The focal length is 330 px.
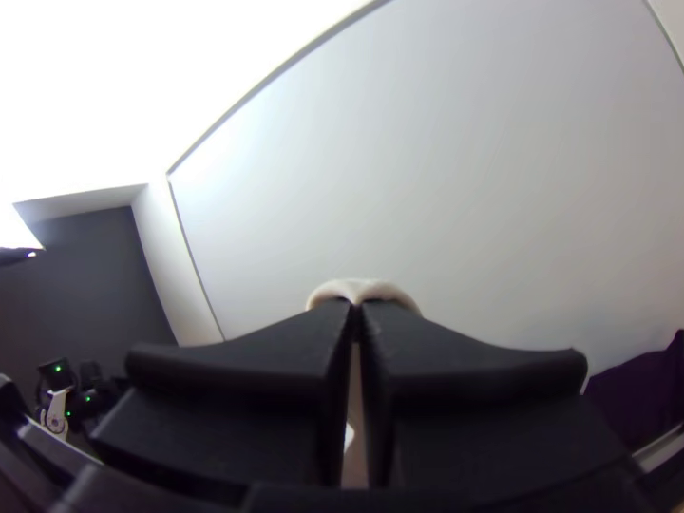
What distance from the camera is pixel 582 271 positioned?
0.619 meters

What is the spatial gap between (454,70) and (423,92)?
9.7 centimetres

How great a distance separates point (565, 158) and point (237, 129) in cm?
101.5

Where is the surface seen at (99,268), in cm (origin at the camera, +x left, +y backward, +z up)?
(137.2, -147.3, -11.3)

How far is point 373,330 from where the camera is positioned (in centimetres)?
6.9

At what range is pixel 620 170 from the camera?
0.510m

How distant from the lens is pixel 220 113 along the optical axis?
106.5 centimetres

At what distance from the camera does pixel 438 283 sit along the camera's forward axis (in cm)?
82.2

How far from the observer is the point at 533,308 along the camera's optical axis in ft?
2.317

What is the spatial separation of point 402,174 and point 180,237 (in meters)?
1.124

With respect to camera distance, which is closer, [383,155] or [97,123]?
[383,155]

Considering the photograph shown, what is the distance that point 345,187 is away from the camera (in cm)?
88.7

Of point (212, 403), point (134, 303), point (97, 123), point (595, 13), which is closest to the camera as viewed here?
point (212, 403)

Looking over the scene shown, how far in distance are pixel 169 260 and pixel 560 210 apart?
5.501 feet

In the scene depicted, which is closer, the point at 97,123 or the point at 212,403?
the point at 212,403

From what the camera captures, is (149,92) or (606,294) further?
(149,92)

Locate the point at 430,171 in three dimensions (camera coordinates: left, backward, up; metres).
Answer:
(-0.216, -0.753, 0.204)

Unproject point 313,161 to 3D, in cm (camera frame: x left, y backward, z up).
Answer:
(8.3, -91.6, 27.5)

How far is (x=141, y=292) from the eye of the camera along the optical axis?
1660 millimetres

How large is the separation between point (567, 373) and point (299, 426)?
39 millimetres

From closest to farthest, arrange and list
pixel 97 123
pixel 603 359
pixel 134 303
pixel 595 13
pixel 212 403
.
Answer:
pixel 212 403
pixel 595 13
pixel 603 359
pixel 97 123
pixel 134 303

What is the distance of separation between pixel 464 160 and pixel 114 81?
4.556 feet

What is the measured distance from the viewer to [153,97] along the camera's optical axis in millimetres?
1256
